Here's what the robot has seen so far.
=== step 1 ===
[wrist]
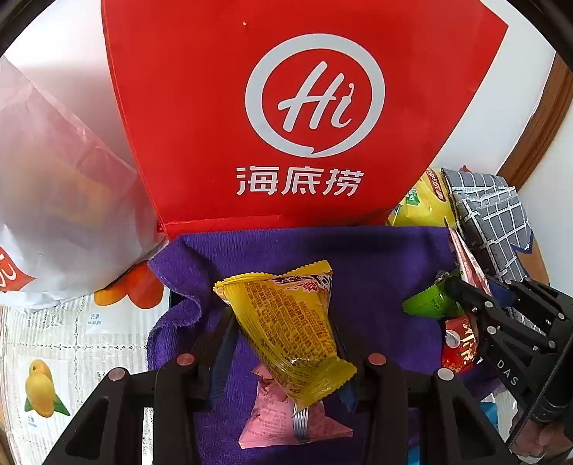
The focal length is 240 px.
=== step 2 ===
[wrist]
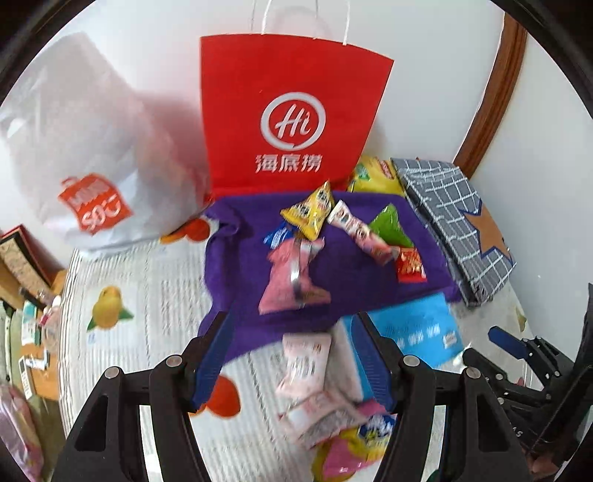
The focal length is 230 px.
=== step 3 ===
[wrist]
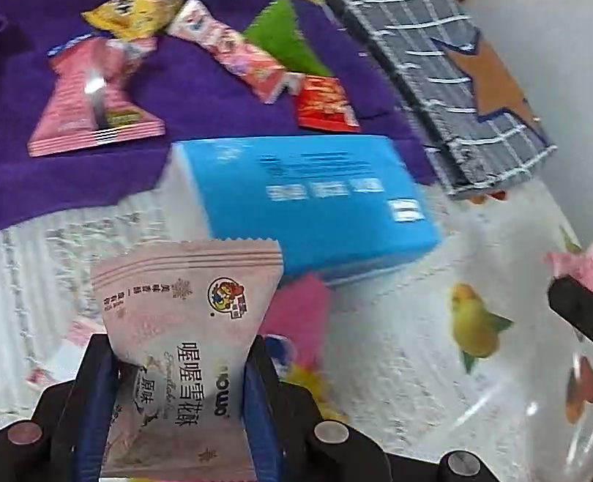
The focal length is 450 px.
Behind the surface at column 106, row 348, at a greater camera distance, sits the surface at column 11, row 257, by 112 mm.
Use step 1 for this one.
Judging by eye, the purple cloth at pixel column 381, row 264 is 241 mm from the camera.
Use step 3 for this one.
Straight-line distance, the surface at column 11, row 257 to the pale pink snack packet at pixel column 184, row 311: 164 mm.
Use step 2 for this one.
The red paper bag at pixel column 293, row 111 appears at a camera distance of 239 mm.
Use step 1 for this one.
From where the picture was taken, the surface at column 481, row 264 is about 237 mm away.
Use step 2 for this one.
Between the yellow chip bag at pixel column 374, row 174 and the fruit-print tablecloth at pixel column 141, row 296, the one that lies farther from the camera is the yellow chip bag.
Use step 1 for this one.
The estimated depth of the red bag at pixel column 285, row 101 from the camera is 119 mm.
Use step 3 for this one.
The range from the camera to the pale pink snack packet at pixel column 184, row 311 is 109 mm.
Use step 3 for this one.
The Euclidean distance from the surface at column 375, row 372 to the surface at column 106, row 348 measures 210 mm.
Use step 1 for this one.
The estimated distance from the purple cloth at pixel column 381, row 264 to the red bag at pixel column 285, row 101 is 192 mm.
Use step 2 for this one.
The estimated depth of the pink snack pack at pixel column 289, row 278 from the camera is 248 mm.
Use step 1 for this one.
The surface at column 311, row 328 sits 87 mm from the camera.
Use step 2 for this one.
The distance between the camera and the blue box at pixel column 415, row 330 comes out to 213 mm.
